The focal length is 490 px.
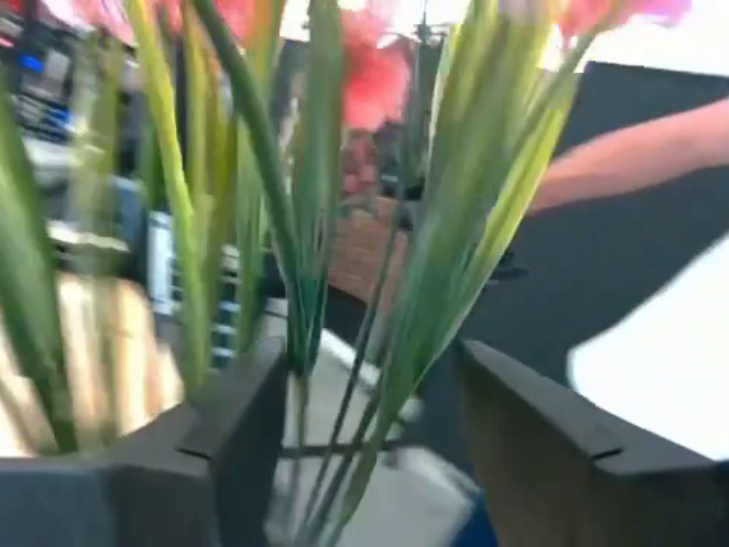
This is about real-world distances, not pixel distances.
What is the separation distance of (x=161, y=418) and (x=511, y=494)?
0.185 ft

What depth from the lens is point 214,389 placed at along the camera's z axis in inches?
2.98

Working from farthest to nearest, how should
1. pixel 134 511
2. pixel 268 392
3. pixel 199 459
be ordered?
pixel 268 392, pixel 199 459, pixel 134 511

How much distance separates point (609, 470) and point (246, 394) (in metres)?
0.049

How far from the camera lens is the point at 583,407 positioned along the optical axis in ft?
0.245

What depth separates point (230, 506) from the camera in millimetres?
62

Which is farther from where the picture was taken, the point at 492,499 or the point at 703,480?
the point at 492,499

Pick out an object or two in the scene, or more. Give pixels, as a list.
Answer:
- green stems (299, 228)

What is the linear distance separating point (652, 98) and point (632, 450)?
1.948 metres

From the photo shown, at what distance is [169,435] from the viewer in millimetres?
61

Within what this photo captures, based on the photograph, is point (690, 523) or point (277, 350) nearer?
point (690, 523)

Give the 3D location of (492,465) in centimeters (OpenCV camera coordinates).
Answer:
(2.2, 3.4, 8.7)

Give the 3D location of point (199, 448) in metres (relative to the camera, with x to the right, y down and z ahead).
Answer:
(-0.020, 0.021, 0.058)

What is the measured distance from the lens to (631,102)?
5.675 feet

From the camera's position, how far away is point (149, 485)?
0.039 m

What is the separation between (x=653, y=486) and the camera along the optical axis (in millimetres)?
53

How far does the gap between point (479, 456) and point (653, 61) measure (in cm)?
200.7

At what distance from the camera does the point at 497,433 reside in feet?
0.279
